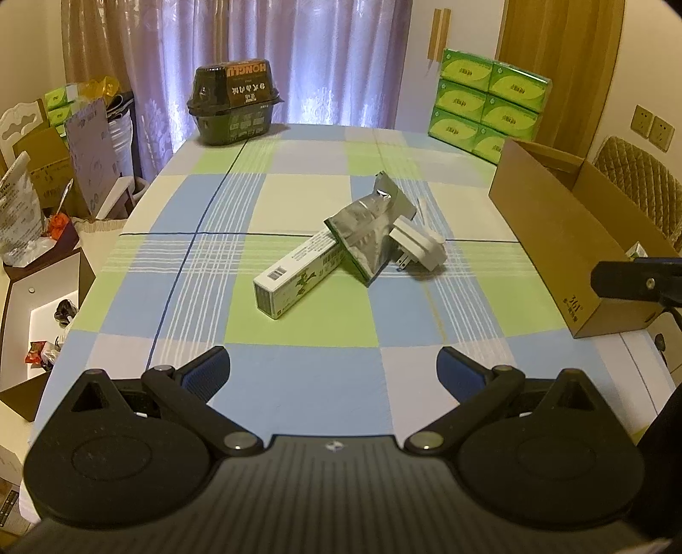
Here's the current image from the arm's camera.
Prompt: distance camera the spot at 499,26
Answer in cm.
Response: Its depth is about 56.1 cm.

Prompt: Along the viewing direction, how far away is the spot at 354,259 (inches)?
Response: Roughly 13.7 in from the viewpoint.

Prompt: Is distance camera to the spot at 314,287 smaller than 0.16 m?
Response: Nope.

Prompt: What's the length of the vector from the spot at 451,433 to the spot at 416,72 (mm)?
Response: My estimate is 1455 mm.

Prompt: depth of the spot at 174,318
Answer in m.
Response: Close to 0.297 m.

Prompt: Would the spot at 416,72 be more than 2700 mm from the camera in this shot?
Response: Nope.

